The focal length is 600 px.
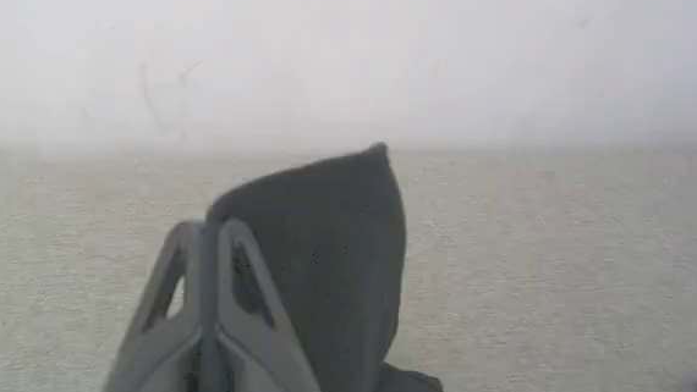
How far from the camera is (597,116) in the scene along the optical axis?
0.675 m

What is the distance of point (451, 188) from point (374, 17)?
0.591ft

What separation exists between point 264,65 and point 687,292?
1.126 ft

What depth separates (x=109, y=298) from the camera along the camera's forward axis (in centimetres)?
31.0

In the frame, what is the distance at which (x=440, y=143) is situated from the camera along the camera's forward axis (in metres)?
0.648

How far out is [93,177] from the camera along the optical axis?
39.5cm

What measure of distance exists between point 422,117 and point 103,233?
36.1cm

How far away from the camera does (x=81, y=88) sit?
496 mm

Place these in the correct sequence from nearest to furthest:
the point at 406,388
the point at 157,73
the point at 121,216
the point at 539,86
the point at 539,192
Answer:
the point at 406,388
the point at 121,216
the point at 539,192
the point at 157,73
the point at 539,86

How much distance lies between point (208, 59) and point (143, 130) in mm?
99

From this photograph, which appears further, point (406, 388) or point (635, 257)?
point (635, 257)

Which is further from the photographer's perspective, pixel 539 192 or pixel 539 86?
pixel 539 86

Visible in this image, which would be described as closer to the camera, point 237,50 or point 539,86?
point 237,50

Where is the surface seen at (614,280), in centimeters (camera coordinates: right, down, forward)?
(14.7, 4.7, 37.8)

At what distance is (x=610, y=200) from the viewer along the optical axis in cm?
44.1

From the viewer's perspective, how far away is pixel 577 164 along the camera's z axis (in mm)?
478

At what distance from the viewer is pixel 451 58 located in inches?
22.54

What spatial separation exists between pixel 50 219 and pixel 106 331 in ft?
0.331

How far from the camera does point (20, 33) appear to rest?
444 millimetres

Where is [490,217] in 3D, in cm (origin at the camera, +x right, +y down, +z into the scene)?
(8.7, 1.4, 40.8)

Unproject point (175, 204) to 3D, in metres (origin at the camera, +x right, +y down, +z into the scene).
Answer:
(-0.111, 0.007, 0.378)

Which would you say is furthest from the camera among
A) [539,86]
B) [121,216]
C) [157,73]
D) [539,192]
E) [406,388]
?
[539,86]

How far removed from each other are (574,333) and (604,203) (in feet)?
0.432
